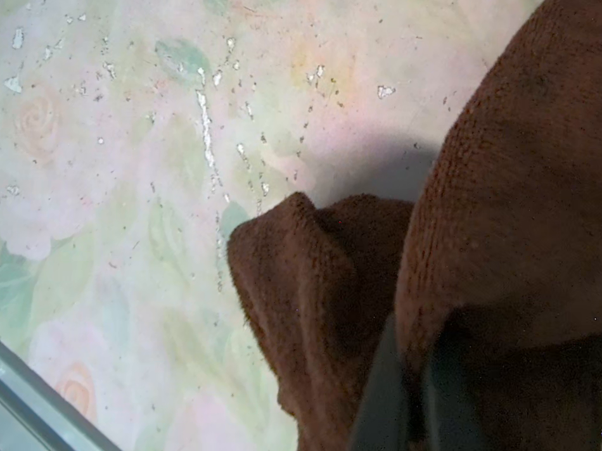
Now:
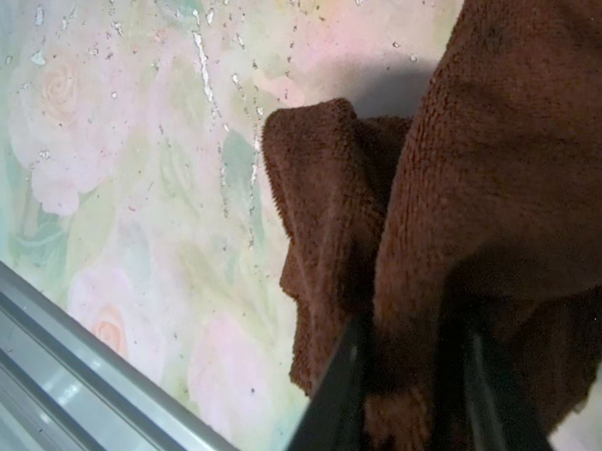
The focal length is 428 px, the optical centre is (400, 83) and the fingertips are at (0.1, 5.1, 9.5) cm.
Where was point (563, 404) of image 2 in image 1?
out of view
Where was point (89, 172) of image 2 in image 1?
[65, 218]
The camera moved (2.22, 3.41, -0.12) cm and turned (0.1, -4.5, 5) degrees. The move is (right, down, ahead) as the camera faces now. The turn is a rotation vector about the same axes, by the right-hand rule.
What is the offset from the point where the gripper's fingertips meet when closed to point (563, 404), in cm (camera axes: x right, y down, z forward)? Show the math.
Match in image 1: out of view, so can't triangulate
Estimated depth ≈ 11.1 cm
Right of the camera ≈ 4.2 cm
Down from the camera ≈ 7.8 cm
From the fingertips = (right, down, depth) - fingertips = (4.2, 7.8, 11.1) - (0.1, 5.1, 9.5) = (4.1, 2.7, 1.6) cm
Would the fingertips close on that exact spot? no
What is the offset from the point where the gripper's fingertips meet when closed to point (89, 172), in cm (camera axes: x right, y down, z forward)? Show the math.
Match in image 1: (65, 218)
Lens distortion: small
With the camera's turn undone = (65, 218) rotated by (-0.1, 4.5, -5) degrees = (128, 237)
Shift in y = 237 - 172 = 65 px
Pixels from centre = 237 - 83 = 154 px
Depth = (focal length · move down - pixels from centre · move ahead) / shift = (428 · 3.41 - 154 · (-0.12)) / 65 = (1459.48 - (-18.48)) / 65 = 1477.96 / 65 = 22.7 cm
Right of the camera ≈ -16.6 cm
Down from the camera ≈ 4.4 cm
From the fingertips = (right, down, depth) - fingertips = (-16.6, 4.4, 22.7) - (0.1, 5.1, 9.5) = (-16.7, -0.7, 13.2) cm
Would the fingertips close on that exact spot? no
